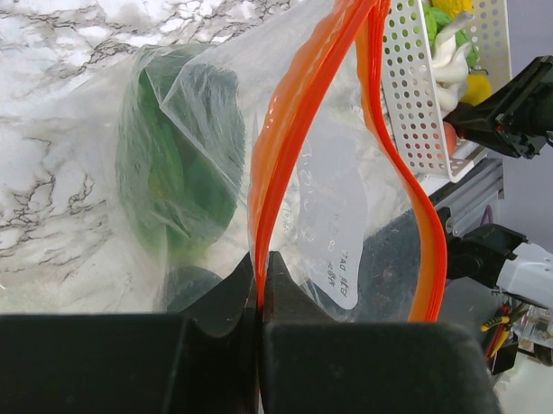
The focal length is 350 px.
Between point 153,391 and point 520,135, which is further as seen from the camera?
point 520,135

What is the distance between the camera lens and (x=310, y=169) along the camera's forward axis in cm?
43.4

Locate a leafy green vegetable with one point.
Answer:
(173, 165)

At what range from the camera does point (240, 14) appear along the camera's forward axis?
0.358m

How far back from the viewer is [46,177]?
27.9cm

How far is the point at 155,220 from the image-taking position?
0.315 m

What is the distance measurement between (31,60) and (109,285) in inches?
7.48

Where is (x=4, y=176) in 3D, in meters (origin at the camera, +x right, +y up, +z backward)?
(-0.203, 0.023, -0.264)

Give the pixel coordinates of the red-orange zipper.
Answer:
[286,130]

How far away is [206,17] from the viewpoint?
0.337 metres

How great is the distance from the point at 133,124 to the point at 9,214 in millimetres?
116

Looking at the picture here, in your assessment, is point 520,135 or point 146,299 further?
point 520,135

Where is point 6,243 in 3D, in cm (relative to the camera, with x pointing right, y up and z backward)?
(-20.7, -2.8, -26.9)

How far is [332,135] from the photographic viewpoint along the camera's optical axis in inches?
17.68

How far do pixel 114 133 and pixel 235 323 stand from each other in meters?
0.280

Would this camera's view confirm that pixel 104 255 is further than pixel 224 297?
Yes

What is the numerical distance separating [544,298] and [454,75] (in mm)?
303

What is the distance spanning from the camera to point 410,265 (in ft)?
1.878

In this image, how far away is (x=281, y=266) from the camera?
0.119 metres
